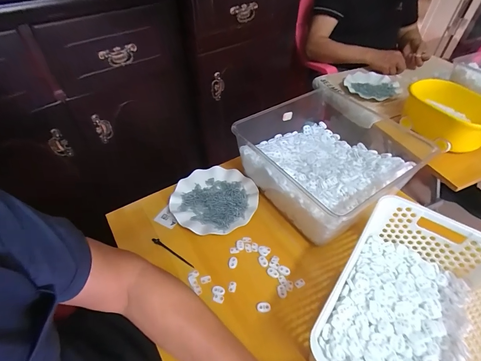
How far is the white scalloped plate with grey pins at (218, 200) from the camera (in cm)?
59.6
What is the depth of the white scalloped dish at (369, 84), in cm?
94.9
